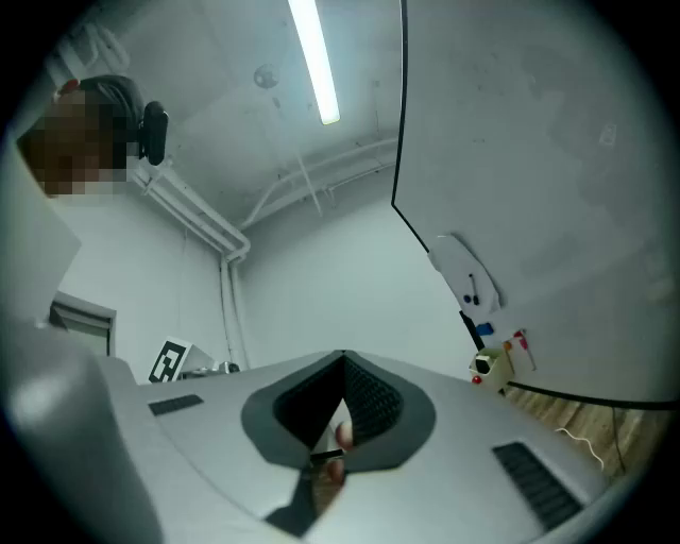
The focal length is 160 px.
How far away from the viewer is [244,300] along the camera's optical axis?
6.870 ft

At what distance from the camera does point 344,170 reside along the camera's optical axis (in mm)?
2154

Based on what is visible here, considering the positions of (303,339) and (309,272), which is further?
(309,272)

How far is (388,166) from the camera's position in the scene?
2.299 m

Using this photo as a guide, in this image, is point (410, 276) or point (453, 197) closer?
point (453, 197)

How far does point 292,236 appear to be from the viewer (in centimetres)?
233.4

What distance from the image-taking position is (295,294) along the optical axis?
2.015 meters

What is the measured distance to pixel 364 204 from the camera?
2.329 meters

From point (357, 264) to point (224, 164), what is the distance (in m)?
2.168

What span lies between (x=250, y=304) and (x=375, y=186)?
2634 millimetres

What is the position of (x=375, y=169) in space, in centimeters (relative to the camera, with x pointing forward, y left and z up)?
(229.9, -55.1, 162.6)

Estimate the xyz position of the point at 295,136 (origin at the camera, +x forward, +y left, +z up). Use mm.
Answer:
(1655, 574, 1709)

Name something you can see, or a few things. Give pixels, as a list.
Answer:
- box (492, 364)

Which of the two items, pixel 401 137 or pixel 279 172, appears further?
pixel 279 172

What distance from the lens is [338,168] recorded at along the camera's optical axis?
2.190 metres

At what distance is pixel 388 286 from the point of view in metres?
1.873

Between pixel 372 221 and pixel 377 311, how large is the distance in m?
1.245

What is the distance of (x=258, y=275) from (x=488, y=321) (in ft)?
8.066
